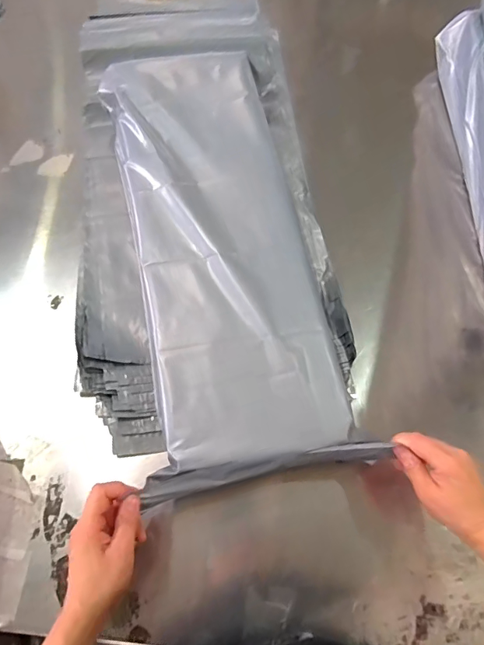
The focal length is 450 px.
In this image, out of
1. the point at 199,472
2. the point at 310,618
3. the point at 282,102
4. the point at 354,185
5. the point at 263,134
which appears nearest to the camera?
the point at 199,472

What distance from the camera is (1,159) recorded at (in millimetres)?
755

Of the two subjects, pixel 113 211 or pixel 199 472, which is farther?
pixel 113 211

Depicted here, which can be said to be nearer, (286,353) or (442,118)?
(286,353)

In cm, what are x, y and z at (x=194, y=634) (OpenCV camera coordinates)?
(-5.3, 35.1, 50.5)

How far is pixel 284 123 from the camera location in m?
0.798

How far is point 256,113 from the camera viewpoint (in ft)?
2.176

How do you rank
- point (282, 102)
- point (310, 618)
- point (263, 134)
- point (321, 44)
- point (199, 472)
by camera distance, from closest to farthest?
1. point (199, 472)
2. point (310, 618)
3. point (263, 134)
4. point (282, 102)
5. point (321, 44)

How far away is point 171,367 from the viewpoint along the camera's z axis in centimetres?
50.1

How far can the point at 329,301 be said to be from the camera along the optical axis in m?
0.655

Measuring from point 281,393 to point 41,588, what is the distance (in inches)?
13.89

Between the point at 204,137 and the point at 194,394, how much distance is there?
367mm

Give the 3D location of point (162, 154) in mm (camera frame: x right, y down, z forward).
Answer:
(-108, -227, 606)

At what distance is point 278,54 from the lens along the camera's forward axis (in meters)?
0.873

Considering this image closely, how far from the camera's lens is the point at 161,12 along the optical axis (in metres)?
0.902

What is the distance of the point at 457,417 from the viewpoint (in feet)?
2.044

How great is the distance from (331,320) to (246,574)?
1.125ft

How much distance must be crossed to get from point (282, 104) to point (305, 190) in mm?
211

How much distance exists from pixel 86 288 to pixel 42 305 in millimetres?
71

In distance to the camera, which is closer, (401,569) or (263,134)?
(401,569)

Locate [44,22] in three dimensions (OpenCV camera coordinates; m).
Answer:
(-0.400, -0.610, 0.912)

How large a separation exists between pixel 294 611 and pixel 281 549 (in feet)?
0.220

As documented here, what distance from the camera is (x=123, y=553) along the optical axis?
42.0 cm
